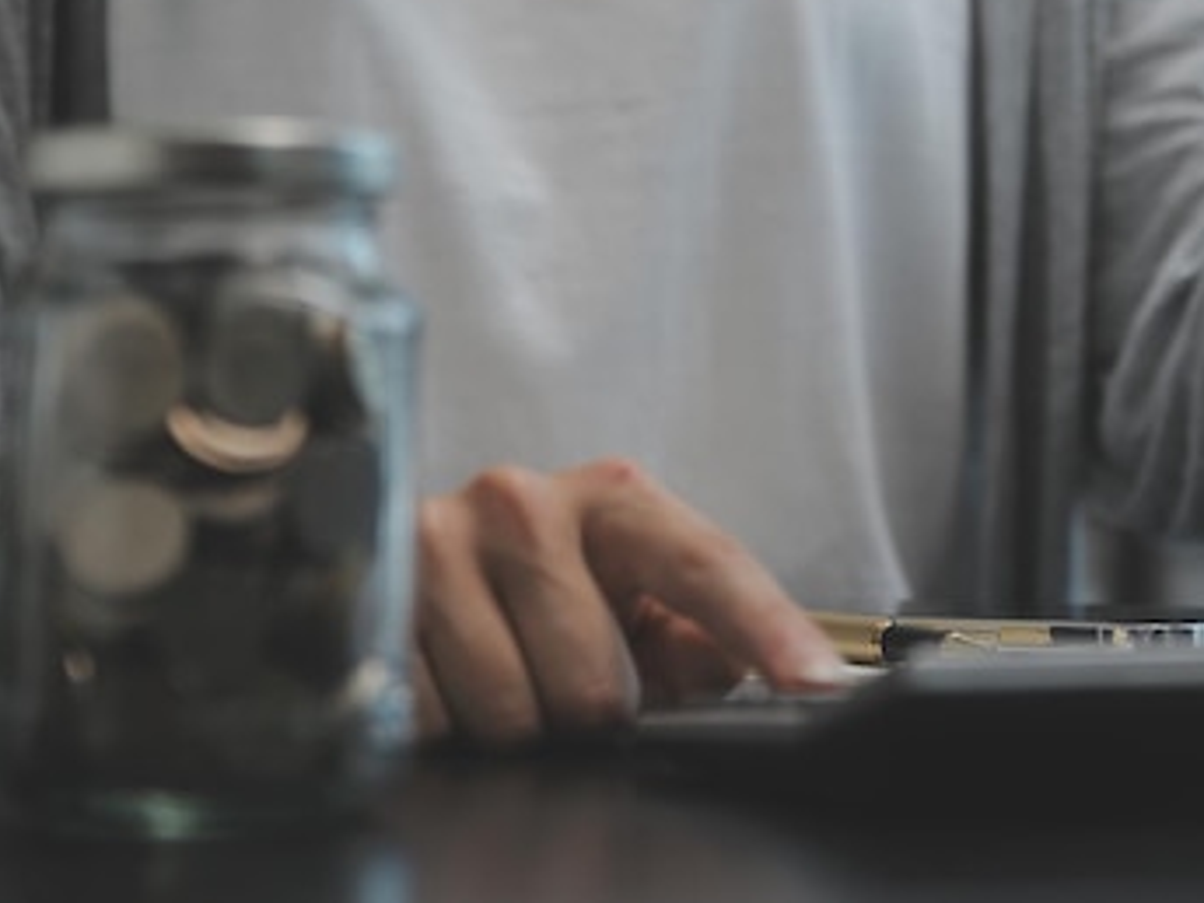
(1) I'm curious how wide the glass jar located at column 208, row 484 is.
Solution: 7.7 cm
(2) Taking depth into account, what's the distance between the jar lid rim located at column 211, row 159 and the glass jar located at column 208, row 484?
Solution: 6.2 cm
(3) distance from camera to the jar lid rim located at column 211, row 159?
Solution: 72.8 cm
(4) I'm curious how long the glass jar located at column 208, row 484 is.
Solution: 13.4 cm
